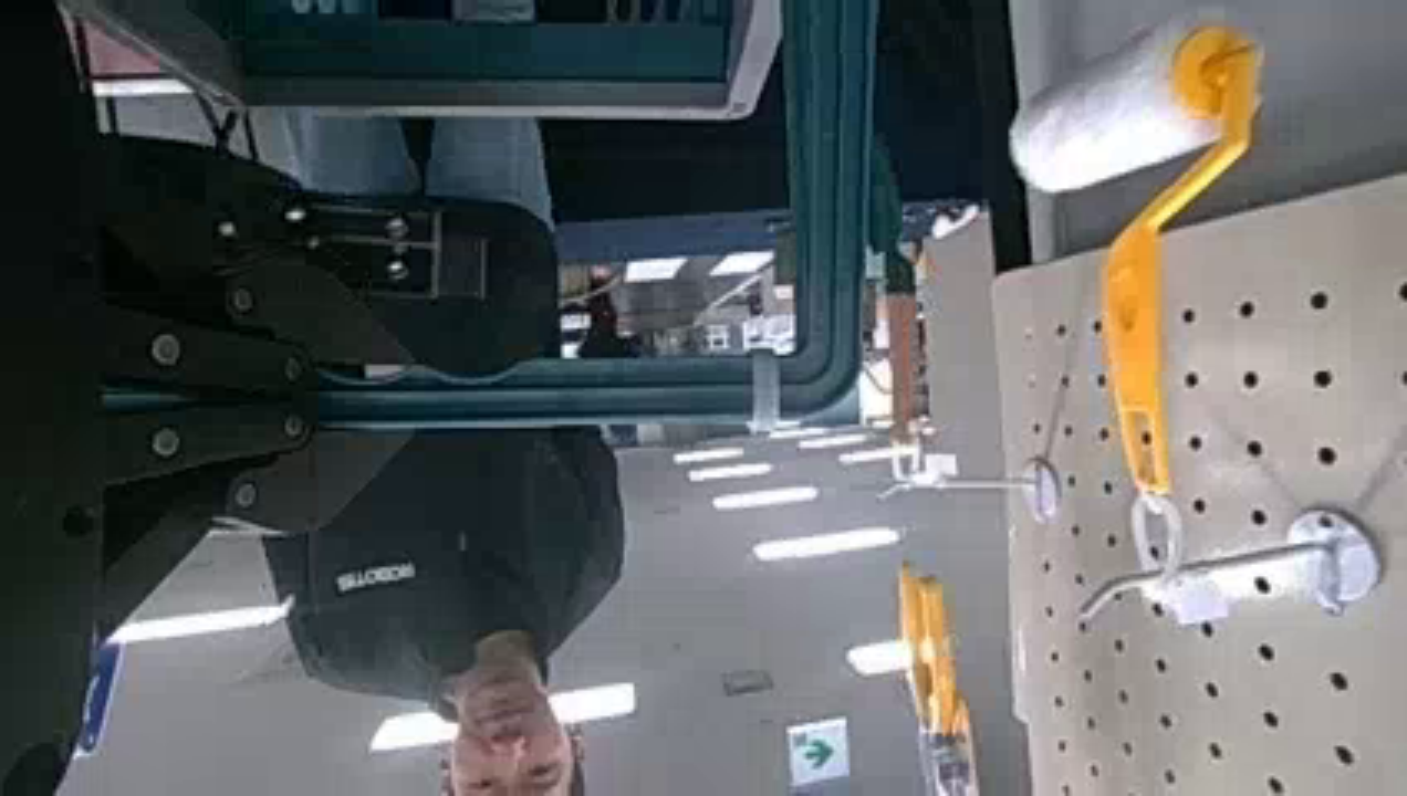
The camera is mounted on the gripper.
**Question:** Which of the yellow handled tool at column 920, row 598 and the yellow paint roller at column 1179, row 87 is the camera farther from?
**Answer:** the yellow handled tool

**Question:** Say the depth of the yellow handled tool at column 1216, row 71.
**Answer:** 8.3 in

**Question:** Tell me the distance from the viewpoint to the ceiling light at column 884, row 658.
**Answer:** 146.9 in

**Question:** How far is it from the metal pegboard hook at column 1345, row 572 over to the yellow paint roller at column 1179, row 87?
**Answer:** 7.4 in

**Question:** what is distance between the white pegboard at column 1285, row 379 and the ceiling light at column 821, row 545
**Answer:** 168.8 in

